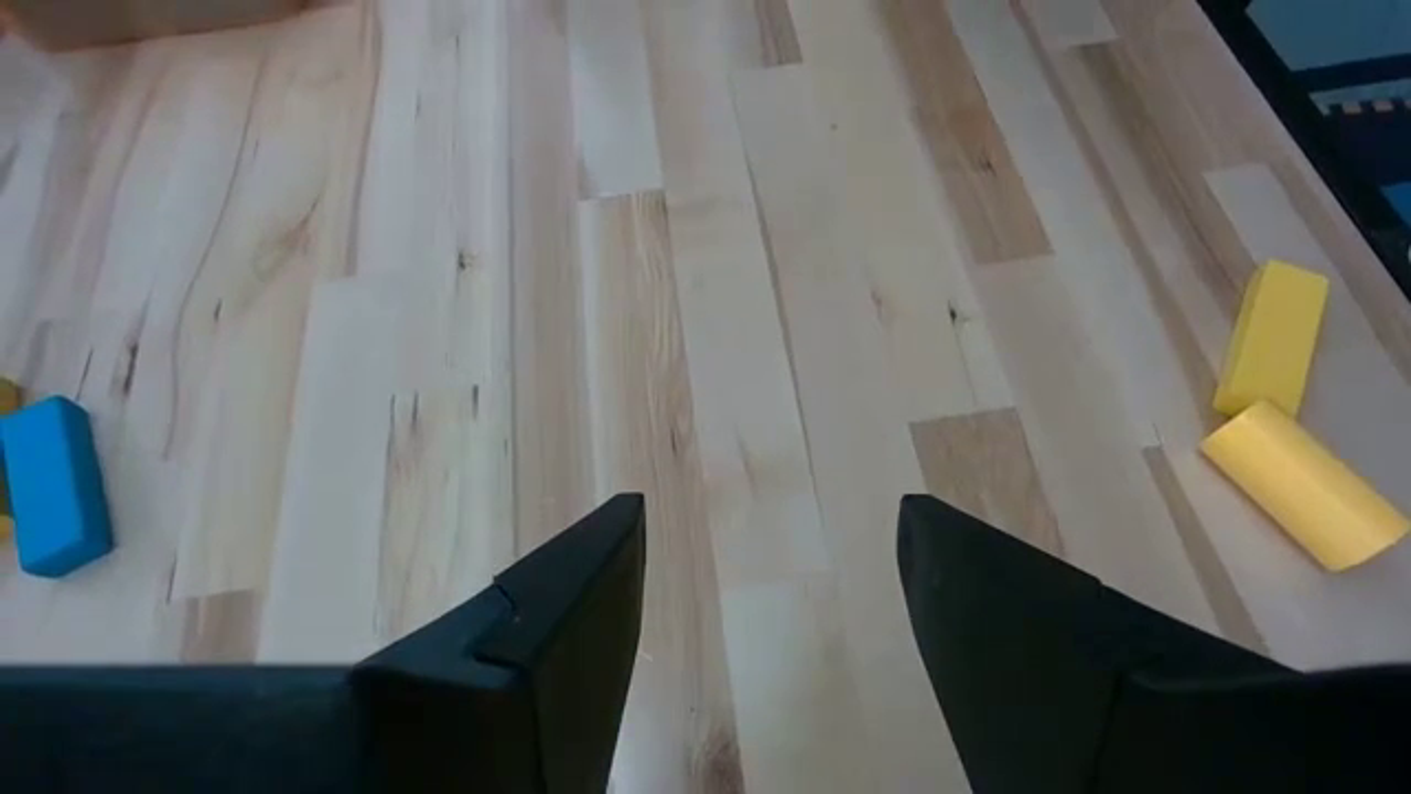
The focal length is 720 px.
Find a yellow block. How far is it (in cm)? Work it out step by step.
Location: (1301, 484)
Edge pixels: (1275, 519), (1332, 455)
Size in the image = sqrt((1332 - 1275)**2 + (519 - 455)**2) = 86 px
Real size ~ 2.9 cm
Distance = focal length * real size / size in the image = 720 * 2.9 / 86 = 24.3 cm
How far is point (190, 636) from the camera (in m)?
0.269
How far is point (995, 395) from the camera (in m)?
0.299
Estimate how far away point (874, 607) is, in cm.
26.3
